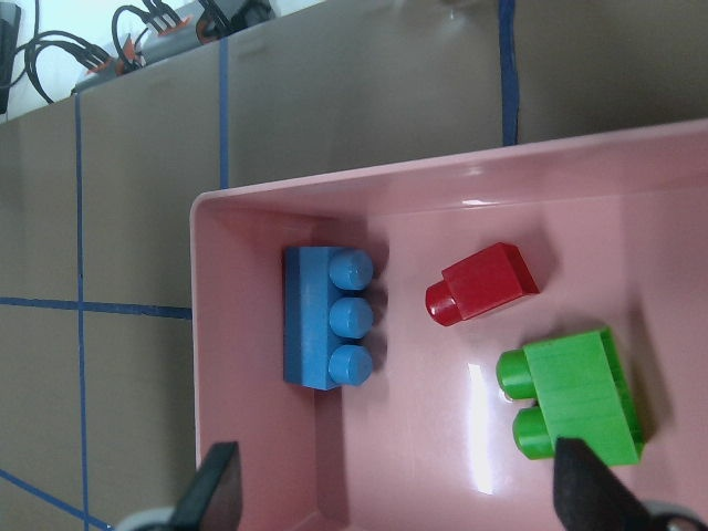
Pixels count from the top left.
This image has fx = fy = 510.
what is distance of point (106,177) to the camera
Give it in centimetres. Leave out the unit. 54.2
Depth reading at point (208,20) in centimetres? Leave out the unit. 51.2
Not the pixel distance, the real one: how far is point (295,174) from point (311,127) in centimetres? Leave out the unit. 3.7
is point (311,127) closer than 20 centimetres to the camera Nope.
What is the distance between the camera and point (295,174) in centimetres? Leave out the unit. 39.5
If I'm looking through this camera, how far away is point (2,216) in centimetres? Leave out the unit. 68.8
Looking at this photo, what's the depth of point (533,107) in centimetres? Leave out the unit. 29.3
